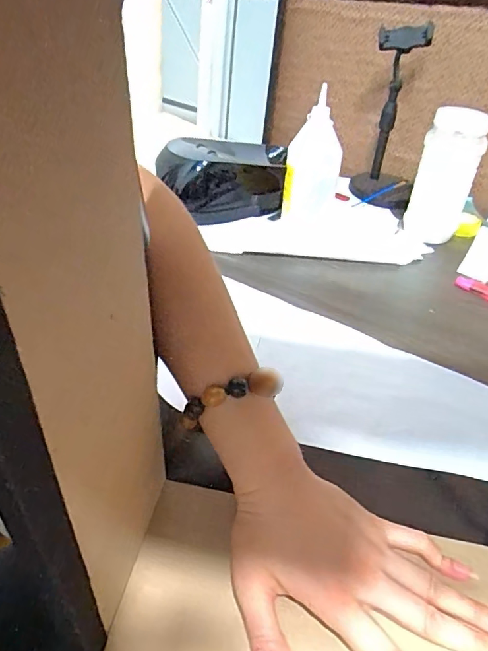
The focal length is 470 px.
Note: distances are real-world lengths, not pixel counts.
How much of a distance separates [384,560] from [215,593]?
10.7 centimetres

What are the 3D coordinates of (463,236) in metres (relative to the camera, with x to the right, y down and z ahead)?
(0.338, -0.136, 0.724)

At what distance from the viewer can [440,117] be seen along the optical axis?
63.2cm

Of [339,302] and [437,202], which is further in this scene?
[437,202]

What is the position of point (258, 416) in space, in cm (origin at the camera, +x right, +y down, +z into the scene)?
(1.0, 6.4, 33.0)

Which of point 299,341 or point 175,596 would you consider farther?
point 299,341

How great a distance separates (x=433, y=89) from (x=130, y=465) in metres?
0.781

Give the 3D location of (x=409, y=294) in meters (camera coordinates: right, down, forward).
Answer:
(0.213, -0.040, 0.609)

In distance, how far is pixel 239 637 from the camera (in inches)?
10.88

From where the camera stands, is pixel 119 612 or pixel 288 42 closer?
pixel 119 612

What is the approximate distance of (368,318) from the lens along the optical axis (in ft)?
1.816

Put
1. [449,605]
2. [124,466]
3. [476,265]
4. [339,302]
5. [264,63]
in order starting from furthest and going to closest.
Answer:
[264,63] > [476,265] > [339,302] > [449,605] > [124,466]

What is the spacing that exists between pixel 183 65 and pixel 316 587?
1.080 m

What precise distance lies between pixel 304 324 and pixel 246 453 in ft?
0.776

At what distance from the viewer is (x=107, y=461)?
0.757 ft

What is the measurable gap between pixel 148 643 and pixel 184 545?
6.2 centimetres

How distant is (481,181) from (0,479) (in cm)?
86.3

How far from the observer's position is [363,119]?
35.21 inches

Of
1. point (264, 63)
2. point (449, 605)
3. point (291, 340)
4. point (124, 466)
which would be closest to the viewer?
point (124, 466)

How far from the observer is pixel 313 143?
0.654 metres

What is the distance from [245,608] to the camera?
27.4 cm

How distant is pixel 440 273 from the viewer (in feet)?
2.117

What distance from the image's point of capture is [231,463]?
32.3 centimetres
